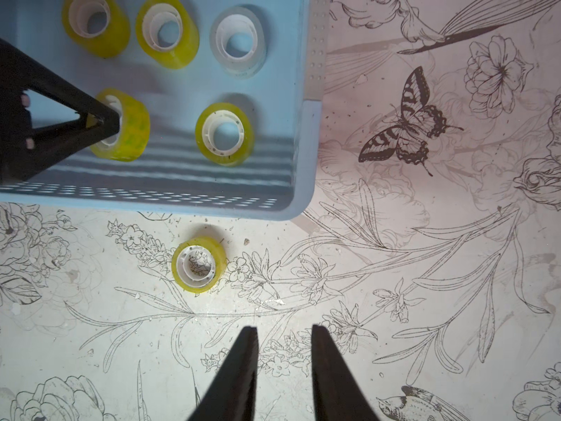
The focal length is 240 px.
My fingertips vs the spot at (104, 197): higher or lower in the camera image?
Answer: Lower.
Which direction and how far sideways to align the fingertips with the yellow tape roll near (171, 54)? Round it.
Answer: 4 inches left.
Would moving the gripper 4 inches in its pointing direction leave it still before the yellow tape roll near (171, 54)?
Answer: Yes.
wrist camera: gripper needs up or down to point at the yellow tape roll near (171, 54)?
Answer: Up.
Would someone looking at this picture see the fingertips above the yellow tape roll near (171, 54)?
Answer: No.
